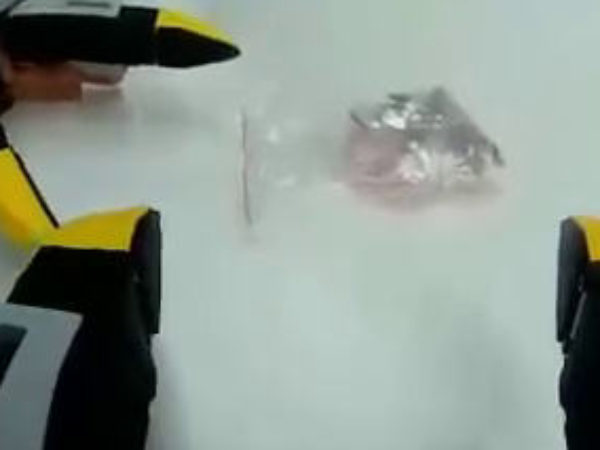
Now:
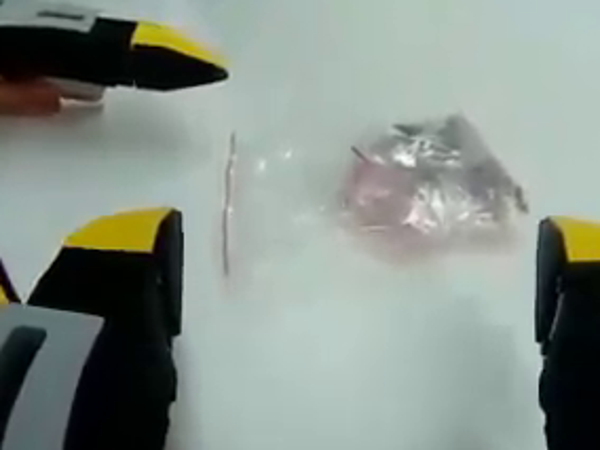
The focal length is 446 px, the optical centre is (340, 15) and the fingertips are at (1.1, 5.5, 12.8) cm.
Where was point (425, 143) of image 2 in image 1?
[413, 108]
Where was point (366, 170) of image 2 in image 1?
[362, 132]
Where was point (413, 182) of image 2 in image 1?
[403, 142]
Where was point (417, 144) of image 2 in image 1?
[406, 110]
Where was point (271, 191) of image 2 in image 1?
[279, 153]
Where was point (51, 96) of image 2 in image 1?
[73, 81]
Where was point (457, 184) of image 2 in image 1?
[441, 143]
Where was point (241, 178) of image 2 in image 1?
[253, 143]
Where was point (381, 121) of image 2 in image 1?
[374, 92]
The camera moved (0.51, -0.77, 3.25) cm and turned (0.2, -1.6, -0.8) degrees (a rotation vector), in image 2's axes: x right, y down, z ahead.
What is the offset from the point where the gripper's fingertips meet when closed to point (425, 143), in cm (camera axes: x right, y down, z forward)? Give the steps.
Match in image 1: (413, 108)
Lens distortion: small
With the camera's turn undone = (413, 108) rotated by (-0.2, 1.6, 0.8) degrees = (425, 111)
Shift in y = 111 - 143 = -32 px
Pixels from centre = 111 - 15 = 96 px
Depth = (focal length · move down - pixels from centre · move ahead) / shift = (446 · (-0.77) - 96 · 3.25) / (-32) = (-343.42 - 312) / (-32) = -655.42 / (-32) = 20.5 cm
Right of the camera ≈ 4.1 cm
Down from the camera ≈ 6.1 cm
Offset = (right, down, depth) - fingertips = (4.1, 6.1, 20.5) - (1.1, 5.5, 12.8) = (3.0, 0.6, 7.7) cm
Between the fingers? no
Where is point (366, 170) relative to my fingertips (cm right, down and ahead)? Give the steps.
Match in image 1: (362, 132)
Lens distortion: too large to triangulate
Depth ≈ 20.0 cm
Right of the camera ≈ 1.2 cm
Down from the camera ≈ 7.3 cm
Offset = (right, down, depth) - fingertips = (1.2, 7.3, 20.0) - (1.1, 5.5, 12.8) = (0.1, 1.8, 7.2) cm
Between the fingers? no
